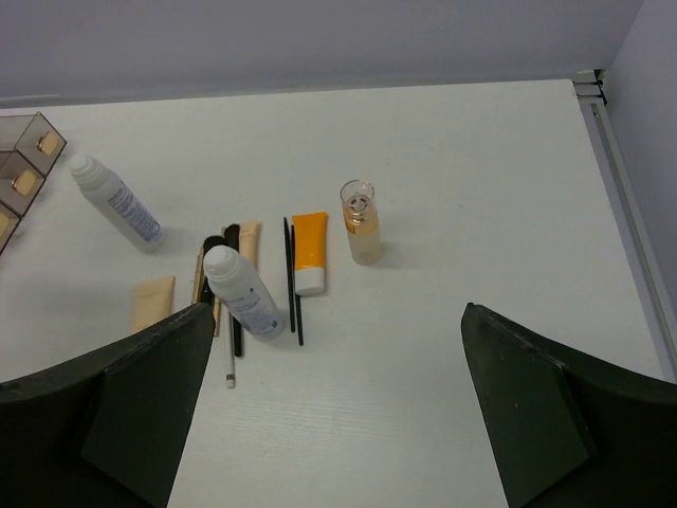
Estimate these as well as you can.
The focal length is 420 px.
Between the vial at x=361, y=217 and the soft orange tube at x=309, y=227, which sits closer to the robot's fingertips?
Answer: The vial
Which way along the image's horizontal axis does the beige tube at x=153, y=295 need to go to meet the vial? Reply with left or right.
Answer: Right
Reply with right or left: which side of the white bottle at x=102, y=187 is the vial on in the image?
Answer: Right
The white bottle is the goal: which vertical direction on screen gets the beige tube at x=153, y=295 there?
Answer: Up
